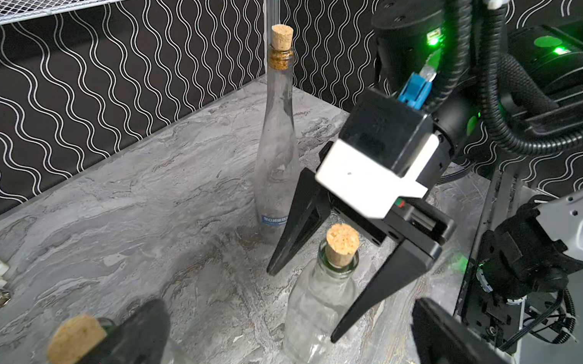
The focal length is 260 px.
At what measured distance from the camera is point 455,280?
45.5 cm

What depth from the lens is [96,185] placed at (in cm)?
53.9

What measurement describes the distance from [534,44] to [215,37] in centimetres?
70.8

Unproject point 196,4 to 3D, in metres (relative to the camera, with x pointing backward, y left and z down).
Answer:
(-0.621, 0.236, -0.412)

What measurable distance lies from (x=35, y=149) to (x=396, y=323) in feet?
2.362

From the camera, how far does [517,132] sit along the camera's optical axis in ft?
0.575

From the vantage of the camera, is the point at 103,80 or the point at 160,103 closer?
the point at 103,80

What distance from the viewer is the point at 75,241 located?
459mm

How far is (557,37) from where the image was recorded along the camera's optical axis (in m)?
0.191

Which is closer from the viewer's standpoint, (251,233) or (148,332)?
(148,332)

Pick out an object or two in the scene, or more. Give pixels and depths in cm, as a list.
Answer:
- short corked bottle (319,303): 22.0 cm
- tall bottle (276,143): 33.0 cm

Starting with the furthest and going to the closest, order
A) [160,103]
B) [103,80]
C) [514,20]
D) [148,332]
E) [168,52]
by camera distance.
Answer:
[160,103]
[168,52]
[103,80]
[514,20]
[148,332]

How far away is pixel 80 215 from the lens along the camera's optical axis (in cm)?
49.3

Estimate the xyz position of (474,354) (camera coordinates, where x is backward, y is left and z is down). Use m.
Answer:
(-0.068, -0.047, 0.041)

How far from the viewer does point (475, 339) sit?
0.236ft

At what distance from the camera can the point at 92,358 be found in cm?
7.0

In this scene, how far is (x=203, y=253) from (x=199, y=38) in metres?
0.525

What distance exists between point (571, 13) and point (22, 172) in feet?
3.375
